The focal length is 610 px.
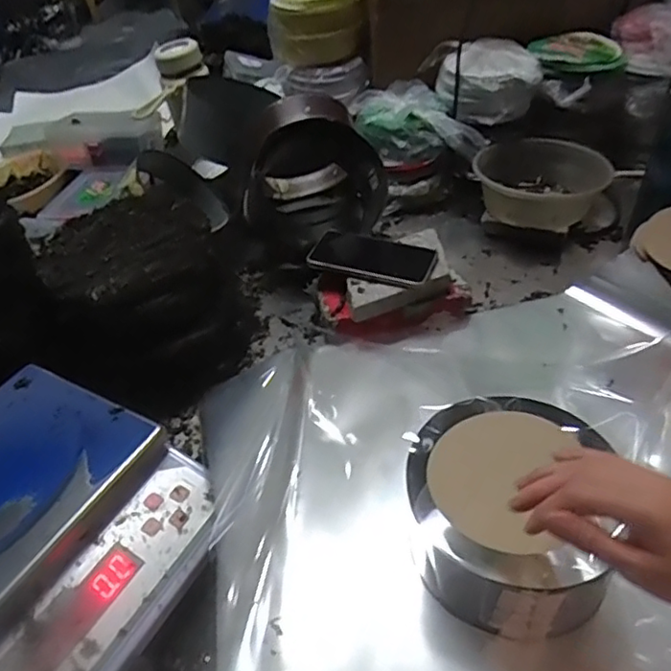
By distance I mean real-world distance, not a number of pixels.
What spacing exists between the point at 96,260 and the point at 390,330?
37.7cm

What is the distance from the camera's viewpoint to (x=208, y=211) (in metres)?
1.019

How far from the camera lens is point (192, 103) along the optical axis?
105.7cm

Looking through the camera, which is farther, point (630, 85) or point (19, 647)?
point (630, 85)

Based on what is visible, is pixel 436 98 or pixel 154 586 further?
pixel 436 98

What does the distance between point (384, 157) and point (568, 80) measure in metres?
0.306

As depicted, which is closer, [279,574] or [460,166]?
[279,574]

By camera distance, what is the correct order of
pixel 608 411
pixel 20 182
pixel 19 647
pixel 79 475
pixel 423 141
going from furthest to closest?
1. pixel 20 182
2. pixel 423 141
3. pixel 608 411
4. pixel 79 475
5. pixel 19 647

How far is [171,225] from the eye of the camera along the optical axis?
29.50 inches

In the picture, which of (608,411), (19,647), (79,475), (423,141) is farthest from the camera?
(423,141)

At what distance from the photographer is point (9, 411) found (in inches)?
25.01

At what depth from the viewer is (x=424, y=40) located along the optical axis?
1.046 m

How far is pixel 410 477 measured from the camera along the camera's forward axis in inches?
21.77

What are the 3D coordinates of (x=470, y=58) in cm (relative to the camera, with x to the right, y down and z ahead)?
(21.8, -44.8, 98.6)

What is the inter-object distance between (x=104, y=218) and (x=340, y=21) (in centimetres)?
51.8

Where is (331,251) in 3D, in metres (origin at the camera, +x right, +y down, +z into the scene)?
(-0.006, -0.112, 0.813)

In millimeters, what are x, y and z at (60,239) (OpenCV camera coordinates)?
(-350, -123, 773)

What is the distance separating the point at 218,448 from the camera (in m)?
0.654

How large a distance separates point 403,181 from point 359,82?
197 millimetres

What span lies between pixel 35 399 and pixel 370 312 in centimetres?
39.3

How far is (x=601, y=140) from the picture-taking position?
1049mm

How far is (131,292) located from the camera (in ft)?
2.245

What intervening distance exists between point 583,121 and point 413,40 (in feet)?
1.040
